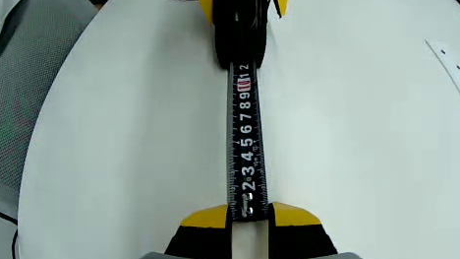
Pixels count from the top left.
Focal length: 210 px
open gripper how much for the black tape measure at (247, 201)?
2.2 cm

